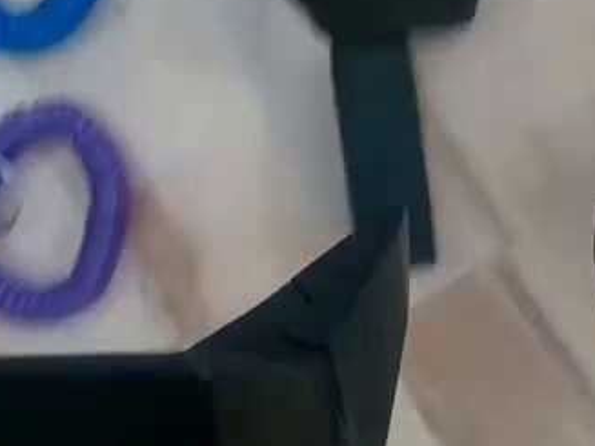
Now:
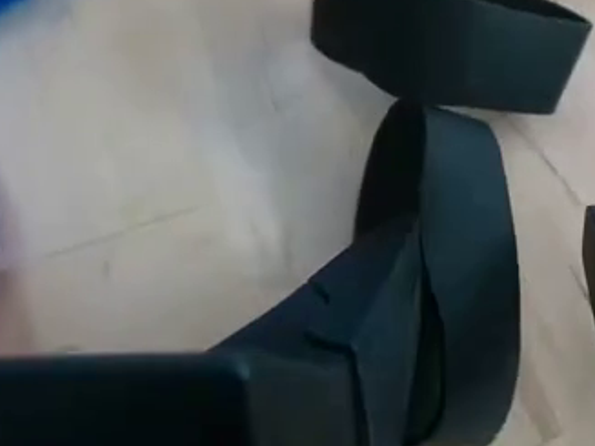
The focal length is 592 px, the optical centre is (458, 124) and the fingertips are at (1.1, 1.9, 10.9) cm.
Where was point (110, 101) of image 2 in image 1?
[167, 67]
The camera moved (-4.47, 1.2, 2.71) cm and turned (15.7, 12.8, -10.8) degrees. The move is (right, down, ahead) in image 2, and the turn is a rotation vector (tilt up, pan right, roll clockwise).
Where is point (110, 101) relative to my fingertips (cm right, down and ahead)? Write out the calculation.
In image 1: (167, 67)
Lens distortion: small
Corrected for the turn = (167, 67) rotated by (-15.7, -12.8, 10.8) degrees = (-17, 158)
Disparity in x = -17 - 110 = -127 px
Pixels from centre = -17 - 458 = -475 px
Depth = (focal length * move right - pixels from centre * move ahead) / disparity = (592 * (-4.47) - (-475) * 2.71) / (-127) = (-2646.24 - (-1287.25)) / (-127) = -1358.99 / (-127) = 10.7 cm
Right of the camera = (x - centre x) * depth / focal length = (110 - 458) * 10.7 / 592 = -6.3 cm
Down from the camera = (y - centre y) * depth / focal length = (101 - 124) * 10.7 / 592 = -0.4 cm
From the fingertips = (right, down, depth) - fingertips = (-6.3, -0.4, 10.7) - (1.1, 1.9, 10.9) = (-7.4, -2.3, -0.2) cm
Would closing now pinch that exact spot? no
